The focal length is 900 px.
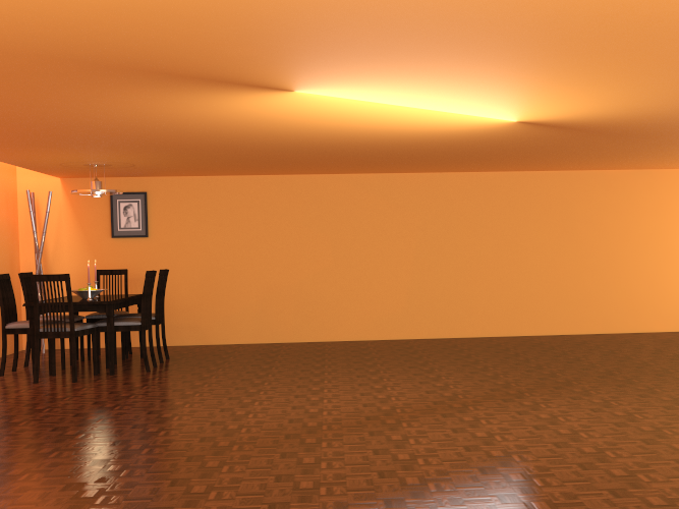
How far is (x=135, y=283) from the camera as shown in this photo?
926cm

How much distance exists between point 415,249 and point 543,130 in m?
3.32

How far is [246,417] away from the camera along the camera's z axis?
16.6ft

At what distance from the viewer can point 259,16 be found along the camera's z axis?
3096 mm

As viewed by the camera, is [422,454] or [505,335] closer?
[422,454]

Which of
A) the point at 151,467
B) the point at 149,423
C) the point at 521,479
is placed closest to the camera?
the point at 521,479

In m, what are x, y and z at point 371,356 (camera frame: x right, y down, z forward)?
(0.28, 0.89, 7.83)

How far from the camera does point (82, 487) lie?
3.64 metres

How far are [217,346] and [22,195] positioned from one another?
8.04 feet

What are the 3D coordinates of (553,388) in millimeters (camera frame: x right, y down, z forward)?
(1392, 871, 5779)

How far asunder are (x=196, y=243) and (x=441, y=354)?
290 cm

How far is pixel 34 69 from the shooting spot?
393cm

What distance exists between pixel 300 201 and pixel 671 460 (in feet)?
19.7

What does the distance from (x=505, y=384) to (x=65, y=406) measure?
9.28 feet

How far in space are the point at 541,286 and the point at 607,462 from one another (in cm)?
568

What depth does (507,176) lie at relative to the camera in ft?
30.5

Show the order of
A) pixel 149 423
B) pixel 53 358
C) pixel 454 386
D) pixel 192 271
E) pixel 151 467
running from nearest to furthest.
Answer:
pixel 151 467 < pixel 149 423 < pixel 454 386 < pixel 53 358 < pixel 192 271

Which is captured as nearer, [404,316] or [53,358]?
[53,358]

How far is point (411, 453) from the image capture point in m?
4.04

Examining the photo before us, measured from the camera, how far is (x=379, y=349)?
8383 mm

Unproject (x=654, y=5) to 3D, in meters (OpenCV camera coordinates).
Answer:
(1.05, -0.83, 2.98)

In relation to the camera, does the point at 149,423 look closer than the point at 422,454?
No

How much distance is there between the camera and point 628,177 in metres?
9.32
